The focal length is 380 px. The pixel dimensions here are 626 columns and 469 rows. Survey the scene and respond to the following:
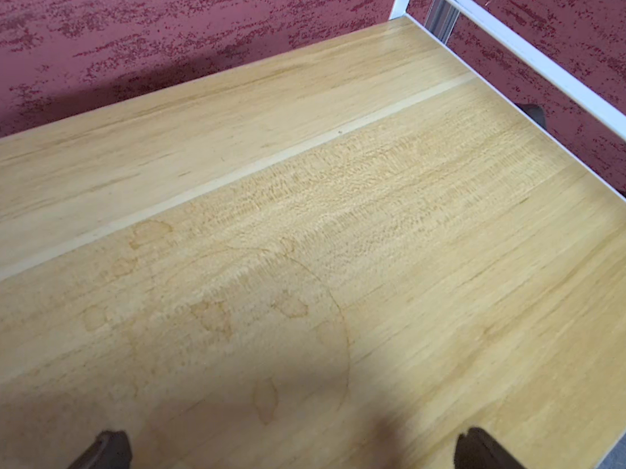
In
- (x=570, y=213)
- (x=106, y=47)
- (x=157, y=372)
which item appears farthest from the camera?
(x=106, y=47)

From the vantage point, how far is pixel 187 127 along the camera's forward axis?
160mm

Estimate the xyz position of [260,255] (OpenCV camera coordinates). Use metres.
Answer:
(-0.019, 0.007, 0.135)

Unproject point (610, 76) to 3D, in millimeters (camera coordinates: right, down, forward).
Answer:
(361, -181, 486)

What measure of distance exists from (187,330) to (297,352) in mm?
35

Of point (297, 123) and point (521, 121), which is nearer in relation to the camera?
point (297, 123)

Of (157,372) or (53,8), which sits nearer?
(157,372)

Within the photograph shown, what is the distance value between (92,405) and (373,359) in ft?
0.270

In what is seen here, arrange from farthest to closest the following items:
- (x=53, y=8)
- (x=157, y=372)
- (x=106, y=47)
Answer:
(x=106, y=47) > (x=53, y=8) > (x=157, y=372)

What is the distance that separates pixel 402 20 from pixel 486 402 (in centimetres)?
20.1

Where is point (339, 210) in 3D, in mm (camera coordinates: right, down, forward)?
(10, -9, 150)

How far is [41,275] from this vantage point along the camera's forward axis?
11.8cm

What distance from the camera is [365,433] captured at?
111mm

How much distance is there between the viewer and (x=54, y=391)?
0.335 feet

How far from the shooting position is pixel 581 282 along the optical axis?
0.497 ft

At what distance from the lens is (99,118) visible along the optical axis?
0.155m

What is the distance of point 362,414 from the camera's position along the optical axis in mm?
113

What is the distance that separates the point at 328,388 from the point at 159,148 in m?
0.108

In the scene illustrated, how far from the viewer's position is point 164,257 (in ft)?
0.420

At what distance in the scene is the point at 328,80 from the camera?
191 millimetres

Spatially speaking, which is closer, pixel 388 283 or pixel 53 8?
pixel 388 283

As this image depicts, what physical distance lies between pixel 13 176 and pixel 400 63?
0.186 m

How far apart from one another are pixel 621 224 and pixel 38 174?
0.777 ft
